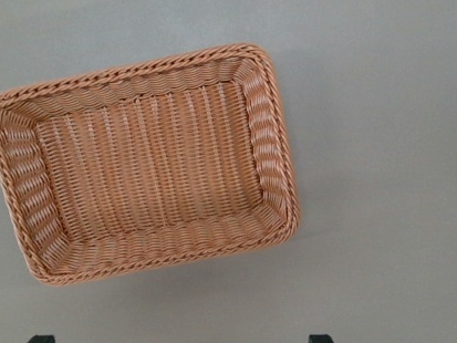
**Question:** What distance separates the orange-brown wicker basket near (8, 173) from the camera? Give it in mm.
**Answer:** Roughly 496mm.

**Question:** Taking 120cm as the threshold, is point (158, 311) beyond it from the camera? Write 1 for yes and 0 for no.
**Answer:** 0

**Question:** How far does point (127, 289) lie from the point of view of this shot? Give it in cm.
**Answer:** 58.2cm.

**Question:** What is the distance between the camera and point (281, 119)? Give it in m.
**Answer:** 0.505m or so.

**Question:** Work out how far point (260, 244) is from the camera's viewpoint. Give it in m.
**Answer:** Maybe 0.528m.

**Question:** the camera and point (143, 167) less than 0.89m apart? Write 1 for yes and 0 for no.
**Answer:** 1

